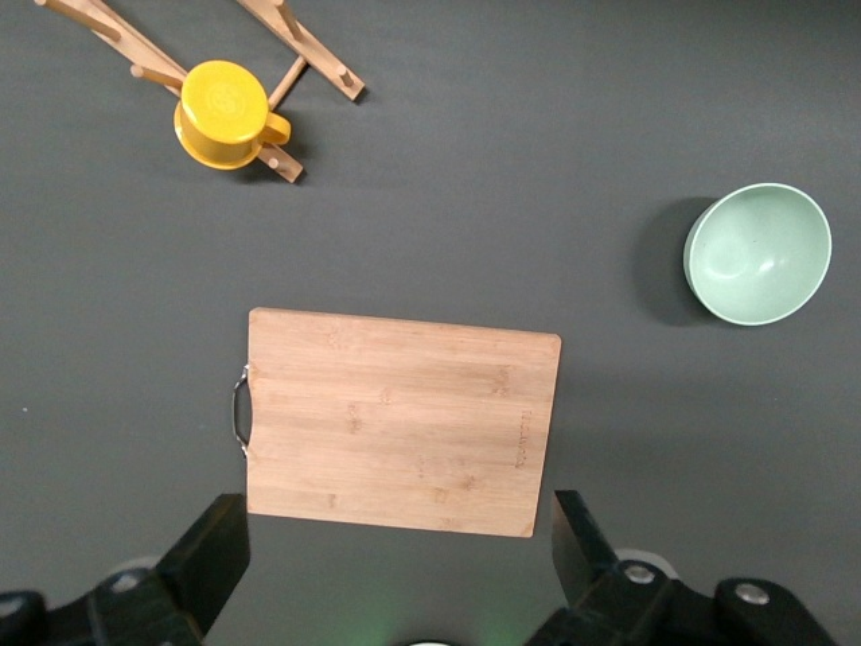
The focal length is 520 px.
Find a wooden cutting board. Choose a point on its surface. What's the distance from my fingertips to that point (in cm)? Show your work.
Where the fingertips would meet: pixel (401, 526), depth ≈ 16.4 cm
Wooden cutting board: pixel (390, 423), depth ≈ 57.1 cm
Ahead = object depth - fingertip depth = 57.1 - 16.4 = 40.7 cm
Right of the fingertips ≈ -3.8 cm
Down from the fingertips ≈ 4.1 cm
Distance = sqrt(ahead^2 + right^2 + down^2) = sqrt(40.7^2 + (-3.8)^2 + 4.1^2) = 41.1 cm
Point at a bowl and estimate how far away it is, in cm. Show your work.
Position in the image: (758, 249)
Edges: (729, 194), (789, 314)
Size in pixels = sqrt((789 - 729)^2 + (314 - 194)^2) = 134 px
Actual size ≈ 13.2 cm
Distance from the camera = focal length * actual size / size in pixels = 520 * 13.2 / 134 = 51.2 cm
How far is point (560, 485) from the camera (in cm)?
59.8
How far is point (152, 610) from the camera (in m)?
0.094
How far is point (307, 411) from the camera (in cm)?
57.0
